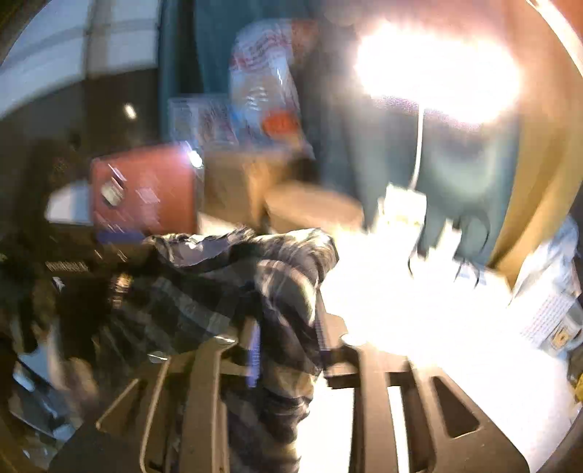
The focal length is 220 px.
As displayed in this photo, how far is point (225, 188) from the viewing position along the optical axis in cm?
38.8

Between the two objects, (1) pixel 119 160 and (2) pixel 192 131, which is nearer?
(1) pixel 119 160

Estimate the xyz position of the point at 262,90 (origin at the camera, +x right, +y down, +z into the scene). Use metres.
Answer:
(-0.049, -0.271, 0.348)

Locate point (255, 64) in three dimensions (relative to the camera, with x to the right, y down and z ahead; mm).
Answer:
(-66, -341, 342)

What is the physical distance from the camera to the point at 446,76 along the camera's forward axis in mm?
144

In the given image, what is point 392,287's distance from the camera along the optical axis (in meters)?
0.296

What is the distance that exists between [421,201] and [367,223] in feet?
0.476

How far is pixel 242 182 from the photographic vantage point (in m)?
0.365

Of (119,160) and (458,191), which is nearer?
(458,191)

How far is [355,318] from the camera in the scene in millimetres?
260

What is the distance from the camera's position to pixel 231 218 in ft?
1.386

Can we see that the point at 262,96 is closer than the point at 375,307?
No

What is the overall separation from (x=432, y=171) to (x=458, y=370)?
28.4cm

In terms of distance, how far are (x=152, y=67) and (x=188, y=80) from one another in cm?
11.3

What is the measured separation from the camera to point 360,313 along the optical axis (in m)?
0.266

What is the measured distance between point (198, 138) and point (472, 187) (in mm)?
509

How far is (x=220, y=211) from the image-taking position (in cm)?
42.6
